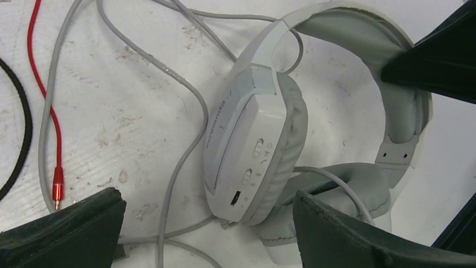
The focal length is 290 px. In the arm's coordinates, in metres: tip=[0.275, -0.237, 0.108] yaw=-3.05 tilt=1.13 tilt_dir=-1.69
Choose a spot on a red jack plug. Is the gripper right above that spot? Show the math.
Red jack plug: at (59, 171)
Going straight down, the gripper lands at: (163, 203)
Gap right in the picture ≈ -0.079 m
Gap up in the picture ≈ 0.020 m
Picture right, in the arm's axes = (cos(yaw), sin(yaw)) = (cos(-3.05), sin(-3.05)) = (-0.996, -0.091)
Picture up, in the arm's axes = (-sin(yaw), cos(yaw)) = (0.091, -0.996)
Move = gap right × picture right + gap up × picture up = -0.079 × (-0.996, -0.091) + 0.020 × (0.091, -0.996) = (0.081, -0.013) m
Target = tip + move = (0.275, -0.237) + (0.081, -0.013) = (0.356, -0.250) m
Length of the move = √(0.081² + (-0.013)²) = 0.082 m
Lined up (within 0.02 m)? 0.082 ≥ 0.02, so no
